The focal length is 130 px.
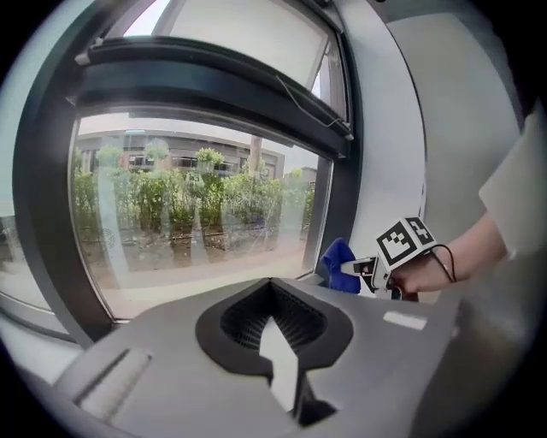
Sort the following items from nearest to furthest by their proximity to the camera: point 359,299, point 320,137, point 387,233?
point 359,299
point 387,233
point 320,137

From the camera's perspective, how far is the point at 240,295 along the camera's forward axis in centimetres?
7.6

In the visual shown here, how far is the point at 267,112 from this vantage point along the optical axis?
0.245m

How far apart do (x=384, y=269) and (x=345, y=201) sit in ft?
1.333

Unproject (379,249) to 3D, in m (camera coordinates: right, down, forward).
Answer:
(0.169, 0.050, 0.164)

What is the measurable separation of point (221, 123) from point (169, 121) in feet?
0.438

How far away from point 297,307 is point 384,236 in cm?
18.6

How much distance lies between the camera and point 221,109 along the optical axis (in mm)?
228

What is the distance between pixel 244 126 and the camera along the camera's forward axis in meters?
0.304

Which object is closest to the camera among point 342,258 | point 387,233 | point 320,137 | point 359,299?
point 359,299

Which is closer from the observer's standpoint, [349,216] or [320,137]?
[320,137]

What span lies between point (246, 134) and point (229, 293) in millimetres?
405

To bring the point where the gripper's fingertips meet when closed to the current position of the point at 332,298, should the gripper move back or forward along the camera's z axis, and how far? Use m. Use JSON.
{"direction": "back", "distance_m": 0.042}

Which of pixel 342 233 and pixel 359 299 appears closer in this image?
pixel 359 299

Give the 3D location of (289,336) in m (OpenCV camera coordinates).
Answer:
(0.014, 0.093, 0.079)

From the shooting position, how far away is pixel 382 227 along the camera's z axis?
16.40 inches

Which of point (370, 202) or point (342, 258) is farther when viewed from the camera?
point (370, 202)

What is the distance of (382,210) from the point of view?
414mm

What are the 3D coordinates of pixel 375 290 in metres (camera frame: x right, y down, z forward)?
(0.184, 0.129, 0.174)

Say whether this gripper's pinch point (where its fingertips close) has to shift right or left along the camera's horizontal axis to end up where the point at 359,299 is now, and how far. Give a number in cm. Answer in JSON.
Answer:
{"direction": "right", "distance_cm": 4.5}

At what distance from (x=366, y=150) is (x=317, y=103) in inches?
11.85

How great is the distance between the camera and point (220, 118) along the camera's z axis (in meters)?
0.261

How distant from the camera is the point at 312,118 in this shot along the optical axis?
315 millimetres

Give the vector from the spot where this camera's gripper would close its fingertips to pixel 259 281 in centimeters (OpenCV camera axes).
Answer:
(-1.8, -0.1, -1.2)

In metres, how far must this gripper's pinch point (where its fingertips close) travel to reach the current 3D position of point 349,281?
0.246

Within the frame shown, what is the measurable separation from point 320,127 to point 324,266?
1.956 ft

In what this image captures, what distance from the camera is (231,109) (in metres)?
0.231
